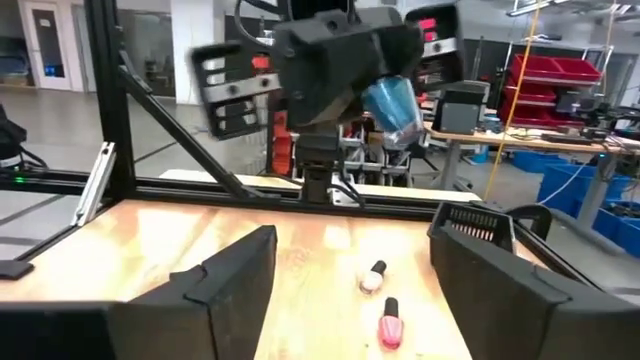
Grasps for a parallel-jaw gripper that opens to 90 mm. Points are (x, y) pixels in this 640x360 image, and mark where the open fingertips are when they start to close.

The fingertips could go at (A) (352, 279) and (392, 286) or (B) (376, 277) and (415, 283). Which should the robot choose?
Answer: A

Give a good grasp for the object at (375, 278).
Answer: [[361, 272], [391, 285]]

